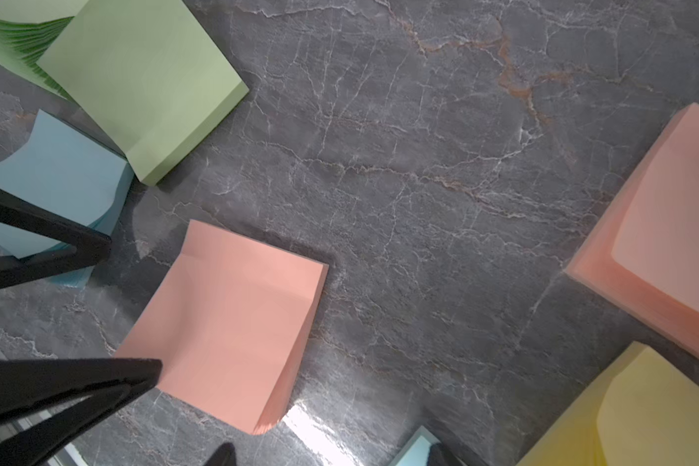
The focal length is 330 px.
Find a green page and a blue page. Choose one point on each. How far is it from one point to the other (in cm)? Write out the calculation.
Green page: at (134, 57), depth ≈ 18.0 cm
Blue page: at (61, 173), depth ≈ 20.3 cm
Gap in the image plane ≈ 7.7 cm
Depth gap = 20.3 - 18.0 = 2.3 cm
Distance = sqrt(gap in the image plane^2 + depth gap^2) = sqrt(7.7^2 + 2.3^2) = 8.0 cm
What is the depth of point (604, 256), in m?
0.13
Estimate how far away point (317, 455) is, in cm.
16.8
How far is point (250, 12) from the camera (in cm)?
19.4
